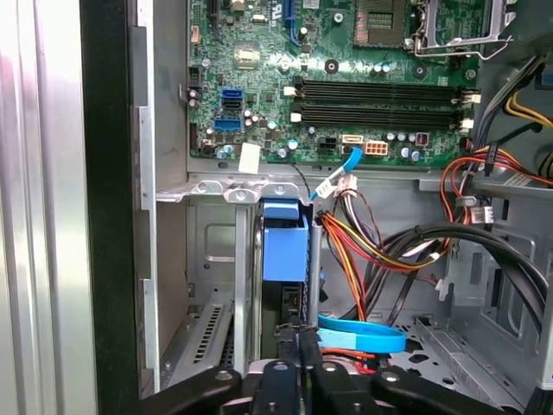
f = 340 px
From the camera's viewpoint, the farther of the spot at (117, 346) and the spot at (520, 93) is the spot at (520, 93).
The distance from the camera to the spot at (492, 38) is 0.261 metres.
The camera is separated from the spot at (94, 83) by 0.139 metres.
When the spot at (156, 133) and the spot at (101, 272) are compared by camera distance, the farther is the spot at (156, 133).
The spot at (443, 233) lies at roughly 0.256 metres from the camera.
